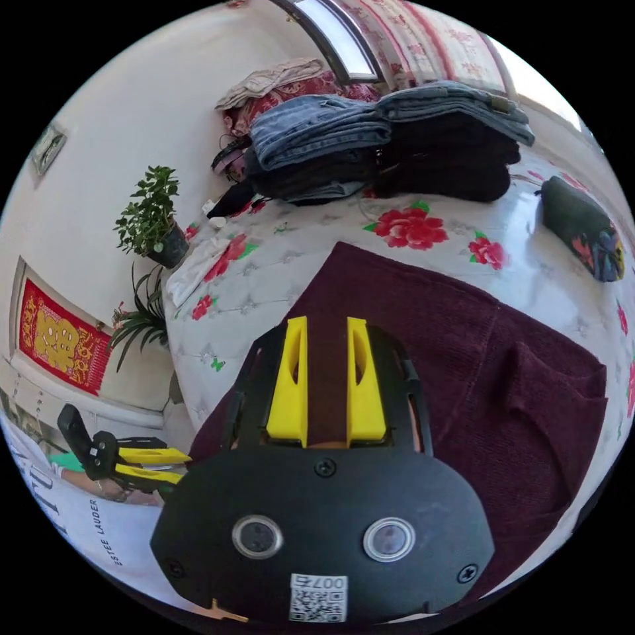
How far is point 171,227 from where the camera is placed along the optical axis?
2.093ft

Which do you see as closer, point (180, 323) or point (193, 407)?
point (193, 407)

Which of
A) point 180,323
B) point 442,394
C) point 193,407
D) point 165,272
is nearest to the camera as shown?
point 442,394

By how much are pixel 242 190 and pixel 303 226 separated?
23.34 inches

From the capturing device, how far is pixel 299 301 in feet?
1.069

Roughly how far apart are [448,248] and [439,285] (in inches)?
4.13

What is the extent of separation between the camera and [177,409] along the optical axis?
4.982ft

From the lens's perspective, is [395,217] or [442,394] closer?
[442,394]

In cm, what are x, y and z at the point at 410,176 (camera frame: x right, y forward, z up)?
(23.0, 33.5, 35.3)

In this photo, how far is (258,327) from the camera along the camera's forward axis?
0.344 m

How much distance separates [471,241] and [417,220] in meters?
0.122

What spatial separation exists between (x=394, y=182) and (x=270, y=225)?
1.257 ft

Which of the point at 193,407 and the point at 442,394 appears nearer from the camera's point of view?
the point at 442,394

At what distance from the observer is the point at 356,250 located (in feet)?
1.084

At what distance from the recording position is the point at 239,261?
0.497 metres

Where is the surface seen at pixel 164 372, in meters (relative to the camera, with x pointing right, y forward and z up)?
(-1.438, 1.387, -0.470)

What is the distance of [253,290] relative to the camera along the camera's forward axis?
405mm

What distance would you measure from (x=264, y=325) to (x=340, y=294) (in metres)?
0.152

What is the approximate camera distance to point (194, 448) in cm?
24.9

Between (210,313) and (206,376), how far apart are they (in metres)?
0.173

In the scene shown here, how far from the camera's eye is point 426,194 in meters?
0.354

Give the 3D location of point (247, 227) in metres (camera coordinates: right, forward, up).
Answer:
(-0.252, 0.605, 0.349)

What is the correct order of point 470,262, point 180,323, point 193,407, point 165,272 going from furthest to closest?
point 165,272 → point 180,323 → point 193,407 → point 470,262
